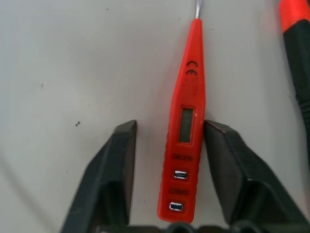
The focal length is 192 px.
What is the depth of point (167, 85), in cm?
10.1
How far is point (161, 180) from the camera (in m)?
0.098
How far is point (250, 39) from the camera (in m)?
0.101
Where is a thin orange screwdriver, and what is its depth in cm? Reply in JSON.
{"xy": [186, 122], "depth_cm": 9.0}
